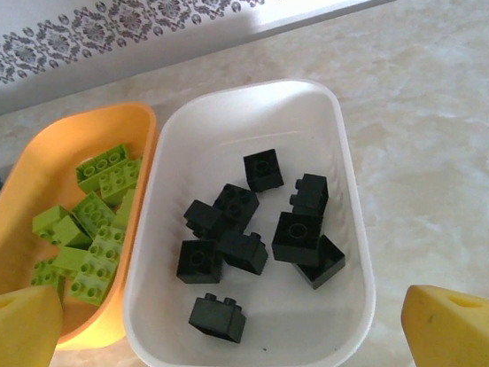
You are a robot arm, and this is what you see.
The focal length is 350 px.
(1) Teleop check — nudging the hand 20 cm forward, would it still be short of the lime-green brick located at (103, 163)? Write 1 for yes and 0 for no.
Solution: 1
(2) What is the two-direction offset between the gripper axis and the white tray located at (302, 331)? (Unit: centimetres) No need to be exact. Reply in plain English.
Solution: The sideways and vertical offset from the gripper's axis to the white tray located at (302, 331) is 5 cm to the right and 14 cm down.
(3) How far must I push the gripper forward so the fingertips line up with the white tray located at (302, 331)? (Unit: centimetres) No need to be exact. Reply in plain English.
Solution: Only counting the approach direction, the white tray located at (302, 331) is forward of the fingertip plane by 11 cm.
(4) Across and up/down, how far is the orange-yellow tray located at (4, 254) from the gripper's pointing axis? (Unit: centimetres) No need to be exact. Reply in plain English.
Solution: To line the gripper up with the orange-yellow tray located at (4, 254) in its own frame, it should move 22 cm to the left and 14 cm down.
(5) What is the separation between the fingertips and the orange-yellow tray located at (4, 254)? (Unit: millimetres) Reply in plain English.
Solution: The gap between the jaw tips and the orange-yellow tray located at (4, 254) is about 327 mm.
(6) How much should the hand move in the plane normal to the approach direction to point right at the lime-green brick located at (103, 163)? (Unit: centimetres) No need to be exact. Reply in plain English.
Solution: To line the gripper up with the lime-green brick located at (103, 163) in its own frame, it should move 14 cm to the left and 9 cm down.
